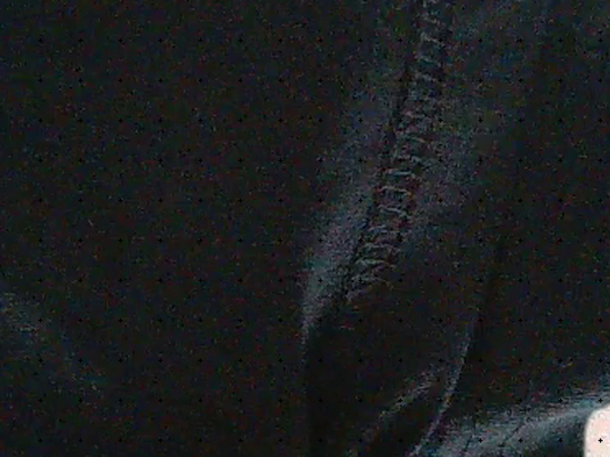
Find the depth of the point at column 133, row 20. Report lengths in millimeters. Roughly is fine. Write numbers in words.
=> ninety-two millimetres
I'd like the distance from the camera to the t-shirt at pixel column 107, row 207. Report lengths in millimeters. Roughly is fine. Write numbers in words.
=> ninety-two millimetres
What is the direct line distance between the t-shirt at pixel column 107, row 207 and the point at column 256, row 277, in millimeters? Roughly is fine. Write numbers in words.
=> twenty-four millimetres
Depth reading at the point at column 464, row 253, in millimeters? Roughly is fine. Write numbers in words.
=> ninety-seven millimetres
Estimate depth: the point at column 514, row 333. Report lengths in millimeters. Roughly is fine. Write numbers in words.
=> ninety-seven millimetres
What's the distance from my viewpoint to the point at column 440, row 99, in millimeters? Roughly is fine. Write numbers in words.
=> ninety-six millimetres
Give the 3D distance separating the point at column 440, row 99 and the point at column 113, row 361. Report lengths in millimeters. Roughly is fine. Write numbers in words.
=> sixty-one millimetres
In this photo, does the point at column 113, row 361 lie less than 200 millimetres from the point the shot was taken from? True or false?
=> true
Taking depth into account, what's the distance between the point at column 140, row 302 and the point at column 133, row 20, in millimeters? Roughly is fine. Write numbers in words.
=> forty millimetres
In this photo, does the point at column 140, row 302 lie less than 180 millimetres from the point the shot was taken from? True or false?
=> true
